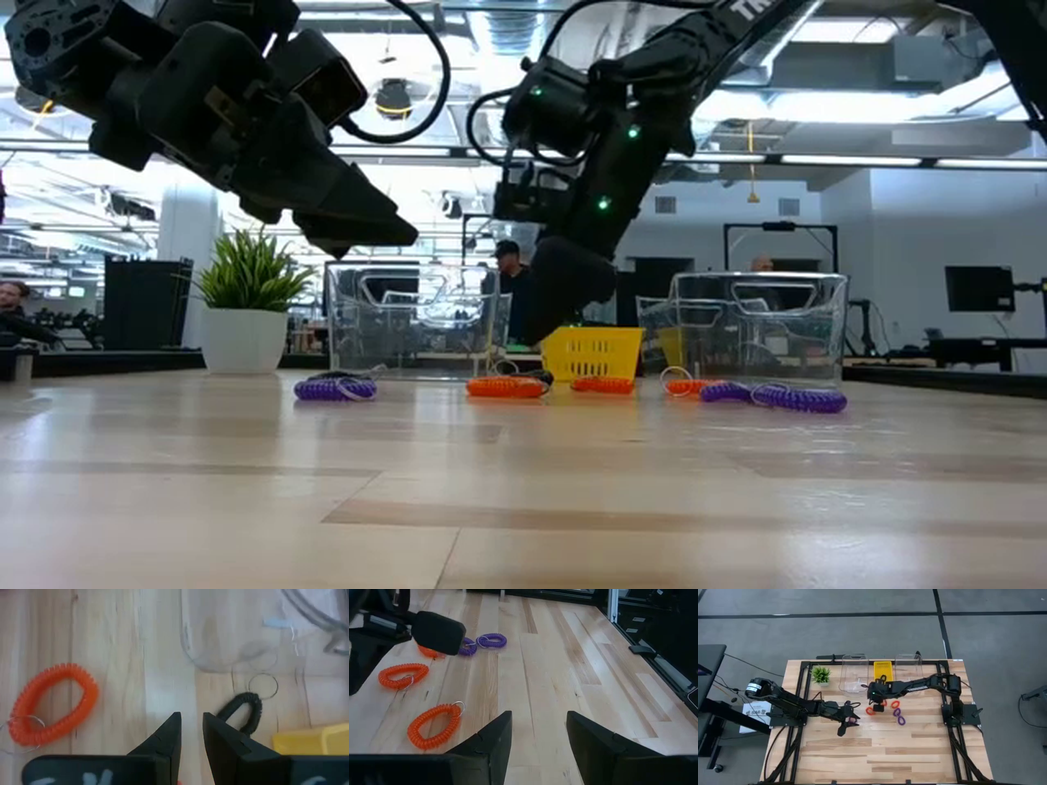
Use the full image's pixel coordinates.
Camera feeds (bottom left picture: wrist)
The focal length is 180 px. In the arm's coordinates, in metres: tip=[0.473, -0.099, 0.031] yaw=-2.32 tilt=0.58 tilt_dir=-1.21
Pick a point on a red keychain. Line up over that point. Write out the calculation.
Red keychain: pixel (51, 711)
Where the gripper would land: (174, 717)
Gap right in the picture ≈ -0.090 m
Gap up in the picture ≈ 0.004 m
Picture right, in the arm's axes = (cos(yaw), sin(yaw)) = (cos(-2.32), sin(-2.32)) = (-0.681, -0.732)
Picture up, in the arm's axes = (-sin(yaw), cos(yaw)) = (0.732, -0.681)
Move = gap right × picture right + gap up × picture up = -0.090 × (-0.681, -0.732) + 0.004 × (0.732, -0.681) = (0.064, 0.063) m
Target = tip + move = (0.473, -0.099) + (0.064, 0.063) = (0.537, -0.036) m
Distance to move = √(0.064² + 0.063²) = 0.090 m
Lined up before the move (within 0.02 m)? 0.090 ≥ 0.02, so no
